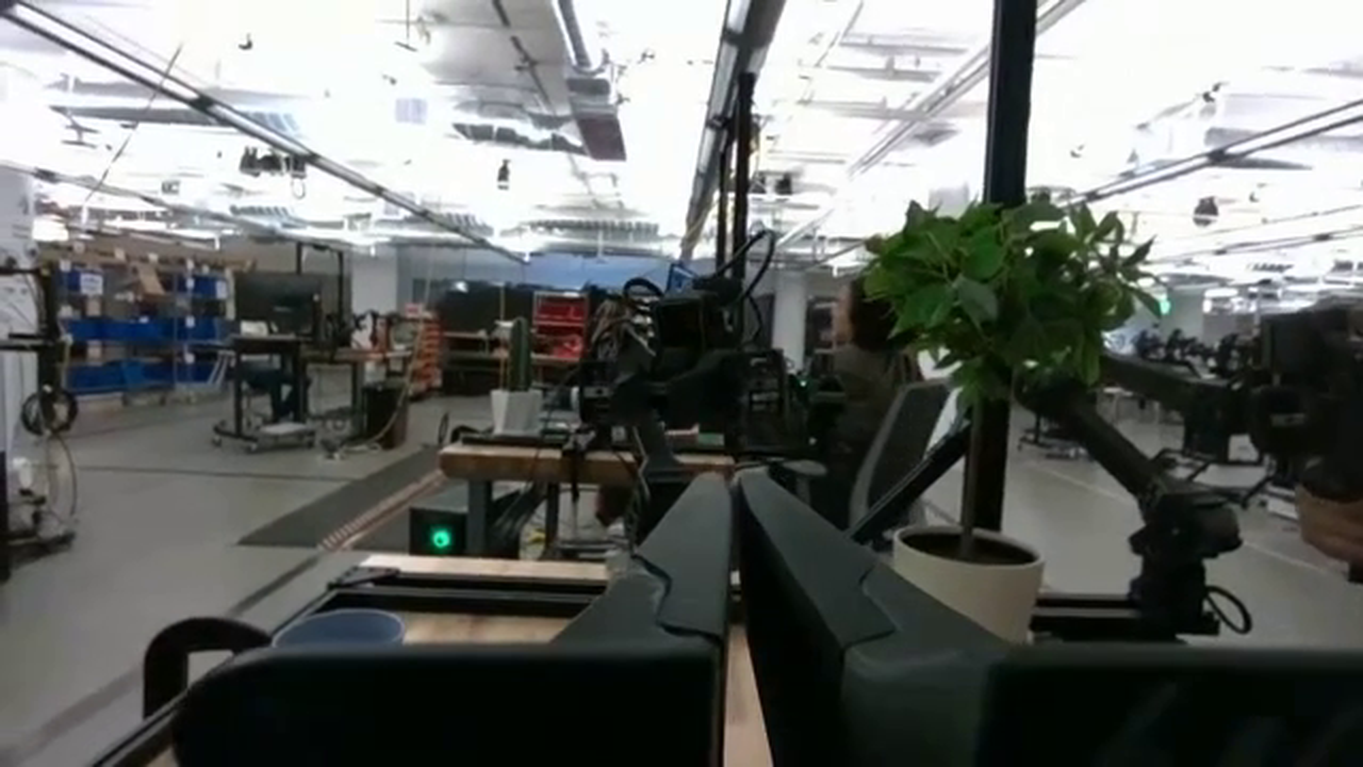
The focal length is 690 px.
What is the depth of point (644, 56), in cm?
419.0
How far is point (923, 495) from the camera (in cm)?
78.6
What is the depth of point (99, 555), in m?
3.07
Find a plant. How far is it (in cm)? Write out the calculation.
Pixel: (1010, 284)
Endpoints: (892, 306), (1147, 293)
Span in pixels = sqrt((1147 - 892)^2 + (306 - 293)^2) = 255 px
Physical span: about 21.4 cm
Distance from the camera = focal length * physical span / span in pixels = 690 * 21.4 / 255 = 57.9 cm
